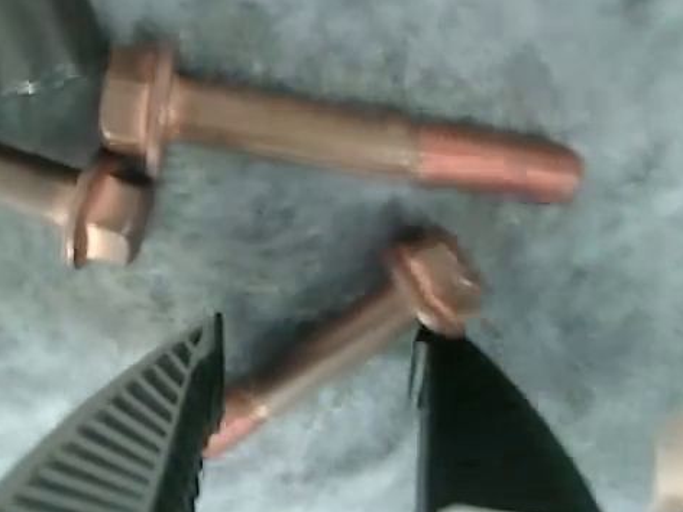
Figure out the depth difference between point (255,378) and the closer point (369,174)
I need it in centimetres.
2.2 cm
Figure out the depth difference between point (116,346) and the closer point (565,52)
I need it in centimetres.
2.2 cm
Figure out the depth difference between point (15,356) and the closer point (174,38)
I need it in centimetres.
2.7 cm
